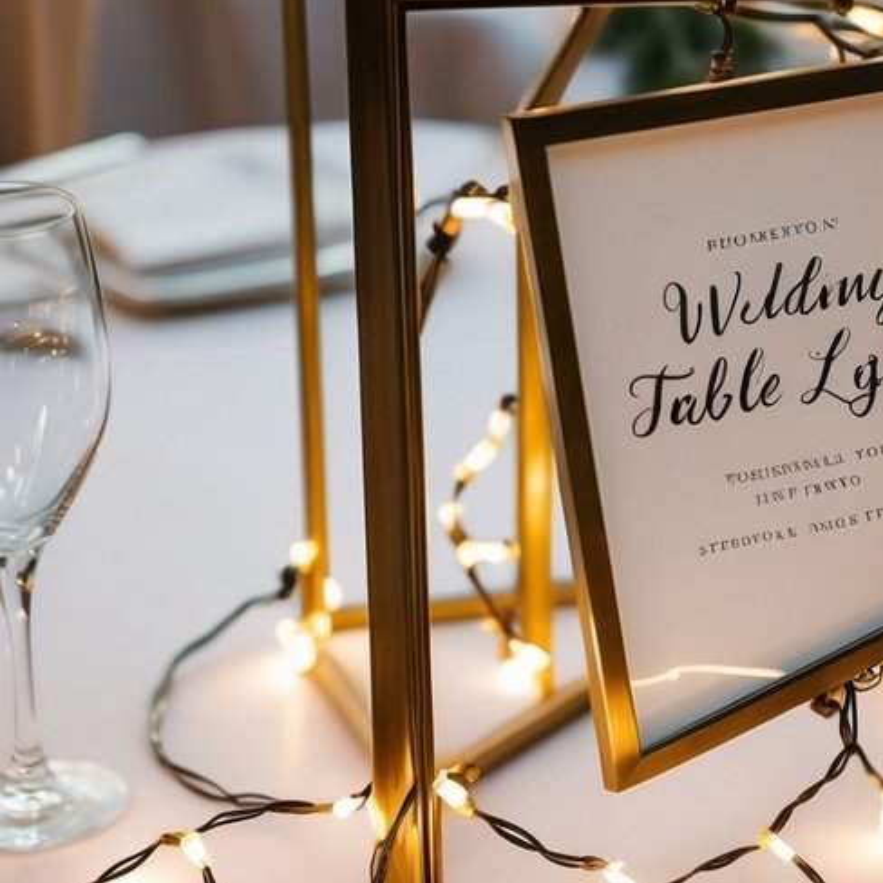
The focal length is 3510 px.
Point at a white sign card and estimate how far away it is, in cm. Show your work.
Position in the image: (778, 388)
Edges: (746, 724), (806, 76)
Span in pixels = √((806 - 746)² + (724 - 76)²) = 651 px
Real span ≈ 19.8 cm
Depth = focal length × real span / span in pixels = 3510 × 19.8 / 651 = 106.8 cm
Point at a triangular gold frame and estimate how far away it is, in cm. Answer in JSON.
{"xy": [585, 28], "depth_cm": 114.8}
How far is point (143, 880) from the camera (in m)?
1.108
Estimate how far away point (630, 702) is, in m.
1.044
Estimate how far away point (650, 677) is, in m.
1.052
